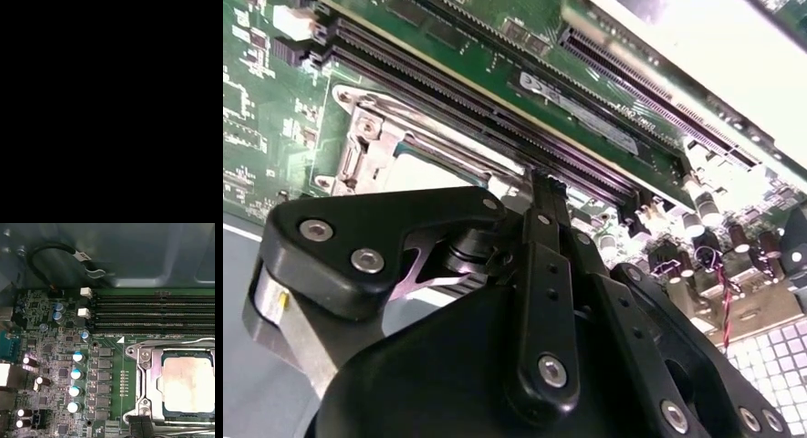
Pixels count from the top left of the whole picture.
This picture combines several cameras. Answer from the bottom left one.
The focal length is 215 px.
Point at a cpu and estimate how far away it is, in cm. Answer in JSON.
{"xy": [190, 387], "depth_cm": 16.9}
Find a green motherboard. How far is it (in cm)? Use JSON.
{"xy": [112, 388], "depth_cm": 18.0}
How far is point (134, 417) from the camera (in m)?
0.15
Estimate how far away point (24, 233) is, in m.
0.15
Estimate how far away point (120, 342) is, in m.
0.19
